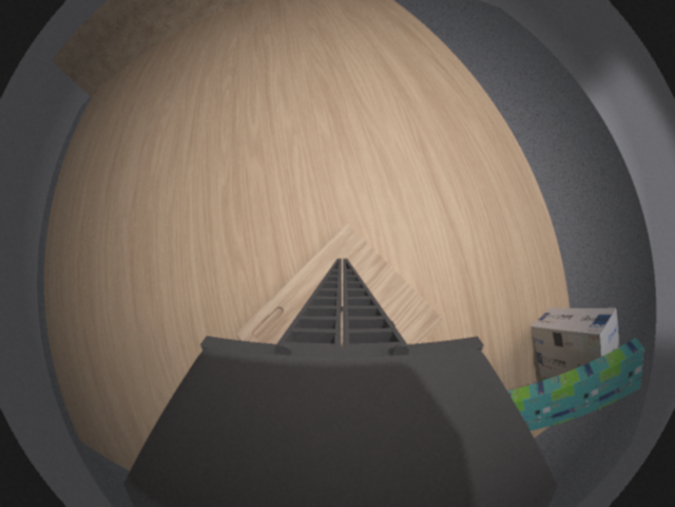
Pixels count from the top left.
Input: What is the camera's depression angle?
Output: About 80 deg
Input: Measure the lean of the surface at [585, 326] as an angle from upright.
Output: About 0 deg
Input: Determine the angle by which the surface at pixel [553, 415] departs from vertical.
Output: About 49 deg
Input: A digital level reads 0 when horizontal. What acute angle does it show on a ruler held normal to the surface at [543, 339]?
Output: About 0 deg
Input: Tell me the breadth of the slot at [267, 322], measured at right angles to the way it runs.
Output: About 0.8 cm
